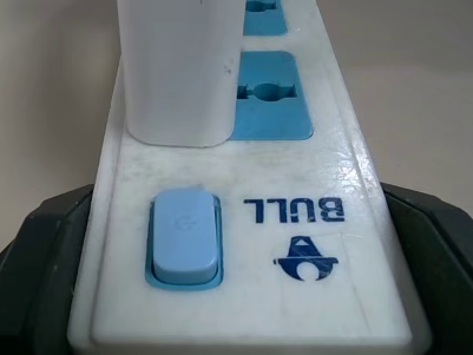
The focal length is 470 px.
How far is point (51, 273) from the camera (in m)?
0.071
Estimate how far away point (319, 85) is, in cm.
11.3
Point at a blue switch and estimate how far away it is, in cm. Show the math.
Location: (184, 260)
Edge pixels: (149, 238), (219, 238)
Apparent size = 219 - 149 = 70 px
Physical size ~ 1.2 cm
Distance from the camera = focal length * physical size / apparent size = 470 * 1.2 / 70 = 8.1 cm
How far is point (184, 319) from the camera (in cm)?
7.3
